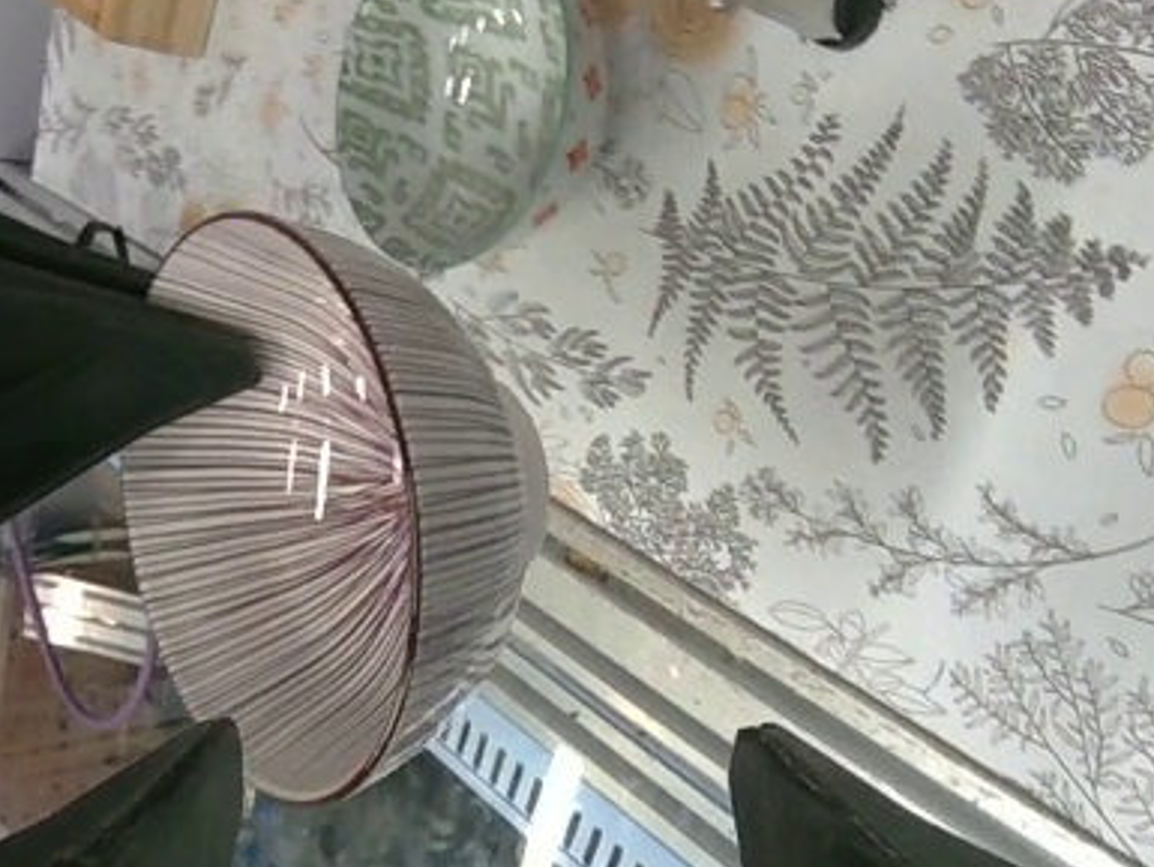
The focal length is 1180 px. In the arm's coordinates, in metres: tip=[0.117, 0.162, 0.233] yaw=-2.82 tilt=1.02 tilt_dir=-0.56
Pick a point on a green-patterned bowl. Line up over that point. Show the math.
Green-patterned bowl: at (475, 61)
Spot straight below the gripper: (1118, 501)
Offset right in the picture ≈ -0.232 m
Offset up in the picture ≈ 0.147 m
Picture right, in the arm's axes = (cos(yaw), sin(yaw)) = (cos(-2.82), sin(-2.82)) = (-0.949, -0.316)
Picture up, in the arm's axes = (-sin(yaw), cos(yaw)) = (0.316, -0.949)
Move = offset right × picture right + offset up × picture up = -0.232 × (-0.949, -0.316) + 0.147 × (0.316, -0.949) = (0.267, -0.066) m
Target = tip + move = (0.117, 0.162) + (0.267, -0.066) = (0.384, 0.096) m
Length of the move = √(0.267² + (-0.066)²) = 0.275 m
Lined up already (within 0.02 m)? 0.275 ≥ 0.02, so no
